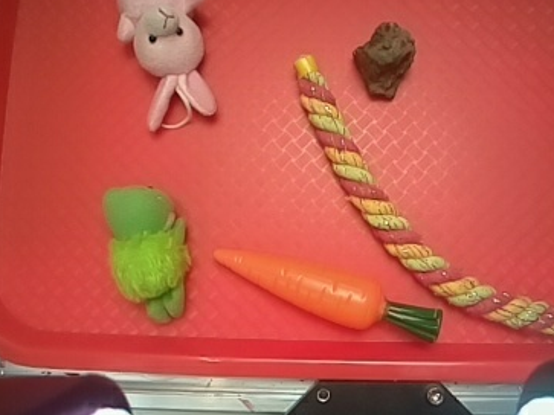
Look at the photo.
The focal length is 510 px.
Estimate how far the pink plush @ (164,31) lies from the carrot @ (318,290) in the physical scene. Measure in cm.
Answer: About 17.3 cm
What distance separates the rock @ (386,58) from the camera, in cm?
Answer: About 28.8 cm
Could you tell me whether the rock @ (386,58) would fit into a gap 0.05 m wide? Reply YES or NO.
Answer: YES
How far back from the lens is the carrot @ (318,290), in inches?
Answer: About 11.2 in
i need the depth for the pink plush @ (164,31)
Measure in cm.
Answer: About 28.6 cm
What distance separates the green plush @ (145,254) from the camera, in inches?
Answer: About 11.2 in
